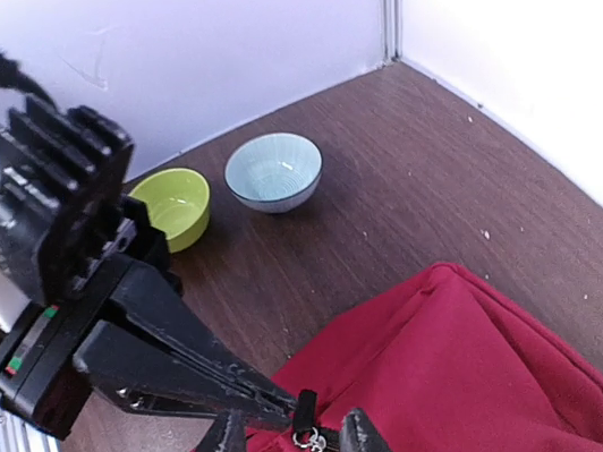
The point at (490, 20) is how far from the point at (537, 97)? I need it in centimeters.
About 13.1 centimeters
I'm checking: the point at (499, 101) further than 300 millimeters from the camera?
Yes
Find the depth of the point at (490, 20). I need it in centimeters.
About 46.1 centimeters
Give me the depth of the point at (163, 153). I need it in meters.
About 0.594 meters
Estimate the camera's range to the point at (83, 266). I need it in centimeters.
About 12.7 centimeters
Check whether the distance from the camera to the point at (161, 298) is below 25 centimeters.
Yes
